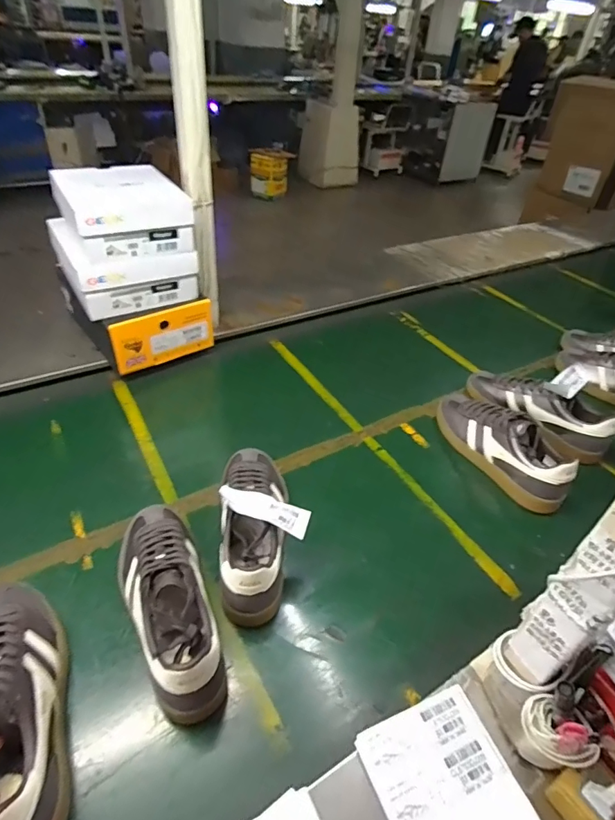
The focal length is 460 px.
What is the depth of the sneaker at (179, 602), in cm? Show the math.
Opposite edges: (141, 509), (200, 724)
Physical size across the line of sight ~ 25.9 cm
Size in the image = sqrt((200 - 141)**2 + (724 - 509)**2) = 223 px
Depth = focal length * physical size / size in the image = 460 * 25.9 / 223 = 53.4 cm
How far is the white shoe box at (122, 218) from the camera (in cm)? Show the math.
Opposite edges: (59, 214), (192, 207)
Physical size across the line of sight ~ 24.1 cm
Size in the image = sqrt((192 - 59)**2 + (214 - 207)**2) = 133 px
Depth = focal length * physical size / size in the image = 460 * 24.1 / 133 = 83.4 cm
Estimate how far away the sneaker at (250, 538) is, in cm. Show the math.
Opposite edges: (258, 449), (248, 628)
Physical size across the line of sight ~ 24.6 cm
Size in the image = sqrt((258 - 248)**2 + (628 - 449)**2) = 179 px
Depth = focal length * physical size / size in the image = 460 * 24.6 / 179 = 63.2 cm
